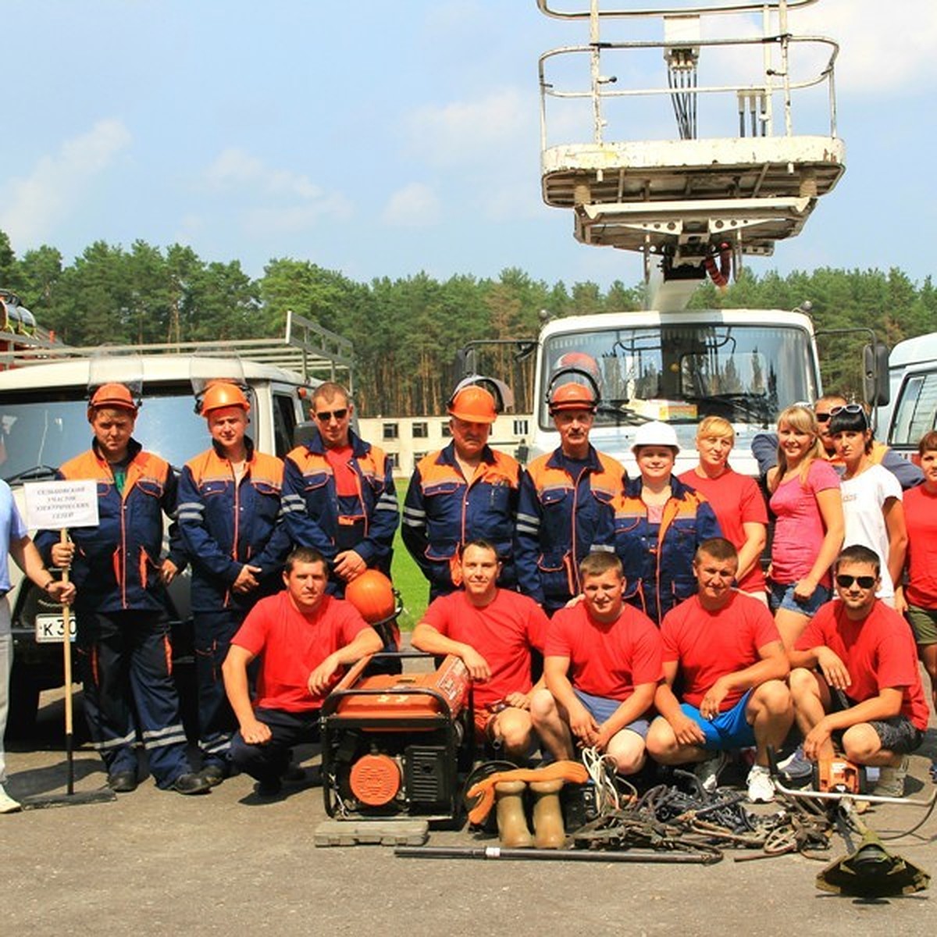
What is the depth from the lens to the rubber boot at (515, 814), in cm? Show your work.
Edge pixels: (508, 781), (517, 848)
Physical size parallel to the image plane: about 29.4 cm
Size in pixels = sqrt((517 - 508)^2 + (848 - 781)^2) = 68 px
Focal length: about 1350 px
Depth = focal length * physical size / size in pixels = 1350 * 29.4 / 68 = 583.7 cm
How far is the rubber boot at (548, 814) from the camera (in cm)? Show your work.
Edge pixels: (546, 781), (550, 848)
Physical size parallel to the image plane: about 29.5 cm
Size in pixels = sqrt((550 - 546)^2 + (848 - 781)^2) = 67 px
Depth = focal length * physical size / size in pixels = 1350 * 29.5 / 67 = 594.4 cm
